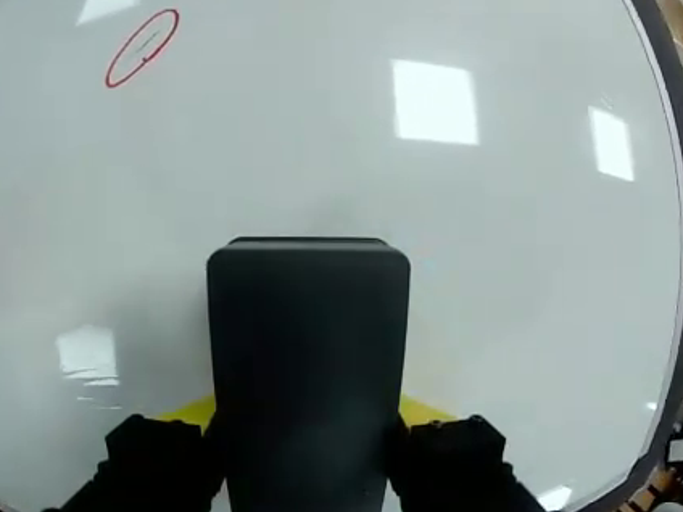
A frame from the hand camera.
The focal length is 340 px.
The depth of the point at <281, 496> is 0.080 metres.
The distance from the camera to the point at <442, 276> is 0.133 metres.
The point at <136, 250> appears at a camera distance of 0.120 metres.
